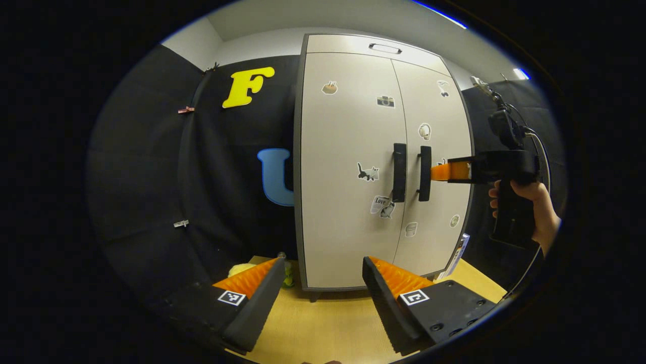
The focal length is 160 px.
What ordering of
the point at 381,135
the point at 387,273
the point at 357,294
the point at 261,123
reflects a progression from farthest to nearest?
1. the point at 261,123
2. the point at 357,294
3. the point at 381,135
4. the point at 387,273

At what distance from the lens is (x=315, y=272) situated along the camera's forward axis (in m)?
0.40

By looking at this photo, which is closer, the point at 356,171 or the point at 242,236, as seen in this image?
the point at 356,171

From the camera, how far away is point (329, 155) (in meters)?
0.36

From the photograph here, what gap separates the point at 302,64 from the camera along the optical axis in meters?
0.33

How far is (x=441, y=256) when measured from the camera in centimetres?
37.4

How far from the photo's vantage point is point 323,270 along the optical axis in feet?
1.32

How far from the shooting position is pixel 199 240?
701mm

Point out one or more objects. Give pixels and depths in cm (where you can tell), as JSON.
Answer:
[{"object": "wooden counter", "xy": [328, 328]}, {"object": "shoe cabinet", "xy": [348, 167], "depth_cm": 36.0}]

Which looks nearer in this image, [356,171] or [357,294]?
[356,171]

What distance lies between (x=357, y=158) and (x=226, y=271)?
1117 millimetres

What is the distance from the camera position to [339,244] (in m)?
0.39

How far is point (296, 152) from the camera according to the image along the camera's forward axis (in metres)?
0.36

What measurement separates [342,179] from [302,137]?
143 mm

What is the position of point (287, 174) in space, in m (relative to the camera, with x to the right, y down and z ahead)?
(-0.161, -0.051, 0.745)

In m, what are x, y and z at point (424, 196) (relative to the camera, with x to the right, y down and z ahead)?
(0.234, 0.032, 0.317)

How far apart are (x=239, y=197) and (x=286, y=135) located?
43.0cm

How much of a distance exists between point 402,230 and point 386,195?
0.12 metres
